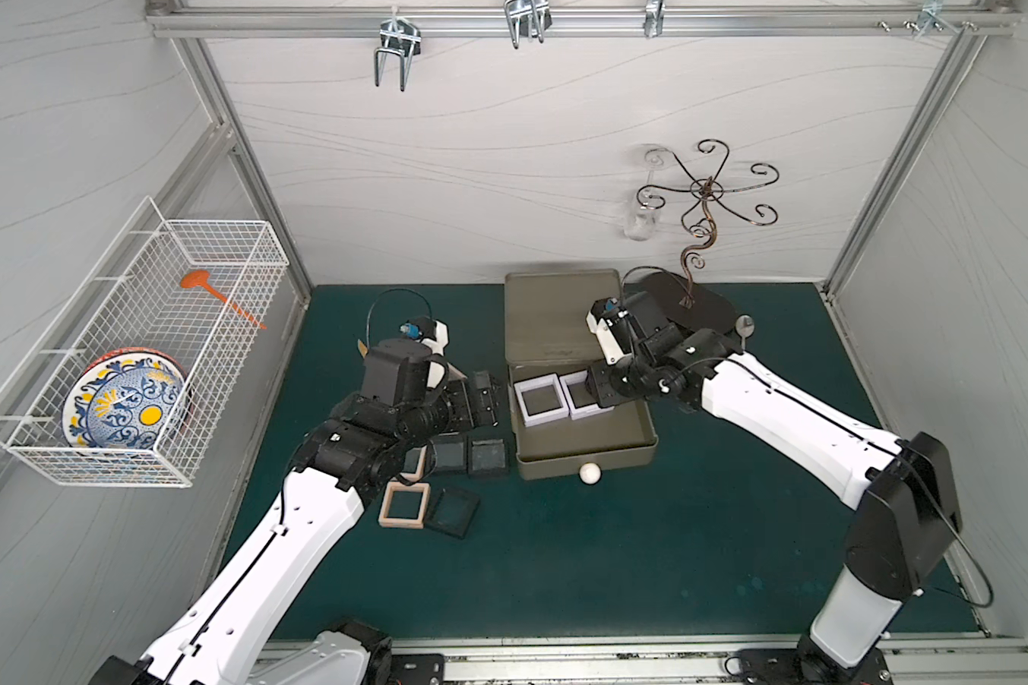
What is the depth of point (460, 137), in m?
0.99
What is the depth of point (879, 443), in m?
0.49
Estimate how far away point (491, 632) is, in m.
0.81
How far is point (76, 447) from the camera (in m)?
0.57
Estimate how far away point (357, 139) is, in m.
0.99
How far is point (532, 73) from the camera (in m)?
0.91
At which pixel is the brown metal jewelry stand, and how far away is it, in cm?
(683, 301), 118.7 cm
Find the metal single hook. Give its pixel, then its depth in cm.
(654, 17), 79.9 cm
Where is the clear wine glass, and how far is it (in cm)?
(652, 159), 97.4 cm
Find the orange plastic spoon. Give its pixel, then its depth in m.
(197, 279), 0.794 m
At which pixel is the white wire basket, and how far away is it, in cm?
(135, 377), 63.3 cm
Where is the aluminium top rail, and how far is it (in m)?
(654, 17), 0.799 m
